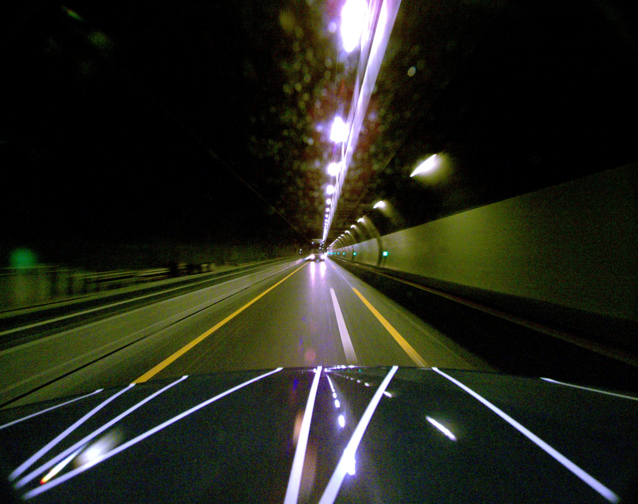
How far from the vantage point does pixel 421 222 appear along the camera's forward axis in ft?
42.0

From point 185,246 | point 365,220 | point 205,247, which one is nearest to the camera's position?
point 185,246

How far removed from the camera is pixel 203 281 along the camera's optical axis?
13.9 m

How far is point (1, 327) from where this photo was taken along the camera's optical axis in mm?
5622

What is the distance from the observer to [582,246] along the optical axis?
5159mm

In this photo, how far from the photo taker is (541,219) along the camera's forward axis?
6.03 metres

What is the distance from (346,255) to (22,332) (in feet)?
169

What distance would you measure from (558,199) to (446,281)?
18.8 ft

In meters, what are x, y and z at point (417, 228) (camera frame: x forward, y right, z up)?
(13.54, 5.90, 1.55)

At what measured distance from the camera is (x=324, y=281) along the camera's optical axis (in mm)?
12741

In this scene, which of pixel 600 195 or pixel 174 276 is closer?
pixel 600 195

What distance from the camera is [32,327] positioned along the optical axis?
18.3 feet

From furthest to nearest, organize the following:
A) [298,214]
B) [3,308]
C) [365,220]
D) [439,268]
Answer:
[298,214] → [365,220] → [439,268] → [3,308]

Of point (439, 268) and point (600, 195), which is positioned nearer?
point (600, 195)

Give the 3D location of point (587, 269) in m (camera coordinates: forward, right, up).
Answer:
(5.07, 6.05, -0.33)

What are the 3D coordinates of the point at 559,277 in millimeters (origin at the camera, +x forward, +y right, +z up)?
(5641, 6022, -576)

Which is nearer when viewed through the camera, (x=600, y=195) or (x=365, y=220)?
(x=600, y=195)

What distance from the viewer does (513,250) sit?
7.05 m

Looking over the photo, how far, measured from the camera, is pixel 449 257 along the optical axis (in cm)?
1064

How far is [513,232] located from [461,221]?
2467mm

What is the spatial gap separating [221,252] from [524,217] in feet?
79.2

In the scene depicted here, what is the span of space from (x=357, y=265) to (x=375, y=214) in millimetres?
9817

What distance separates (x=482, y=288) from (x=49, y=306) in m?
15.0
